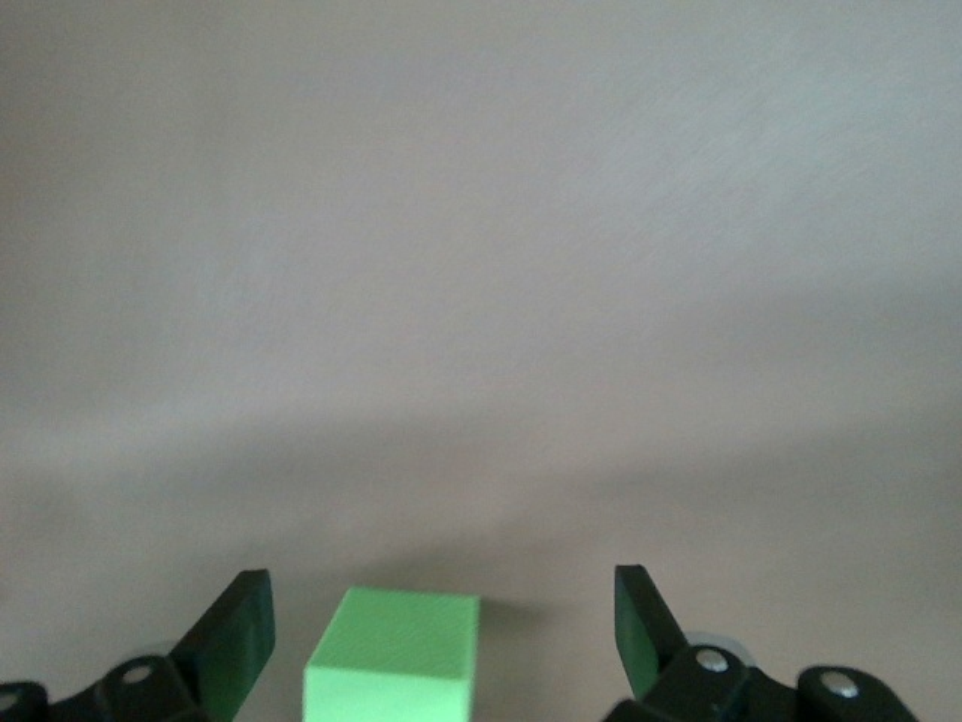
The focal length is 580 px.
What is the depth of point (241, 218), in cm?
25.5
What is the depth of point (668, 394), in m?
0.26
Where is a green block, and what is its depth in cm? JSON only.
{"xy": [394, 655], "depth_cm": 21.5}
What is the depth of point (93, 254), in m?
0.26
